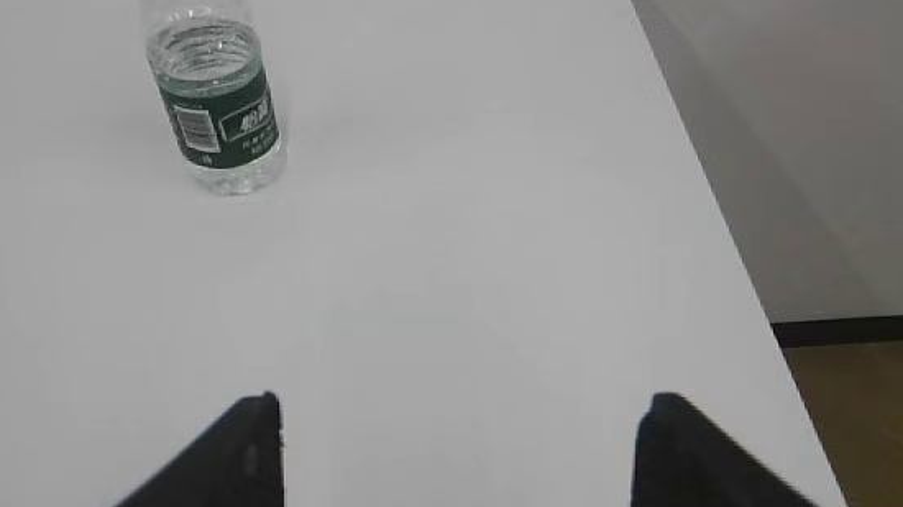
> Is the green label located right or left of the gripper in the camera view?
left
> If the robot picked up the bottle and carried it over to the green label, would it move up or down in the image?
down
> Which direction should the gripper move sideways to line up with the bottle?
left
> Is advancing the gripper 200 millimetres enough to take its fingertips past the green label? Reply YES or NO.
NO
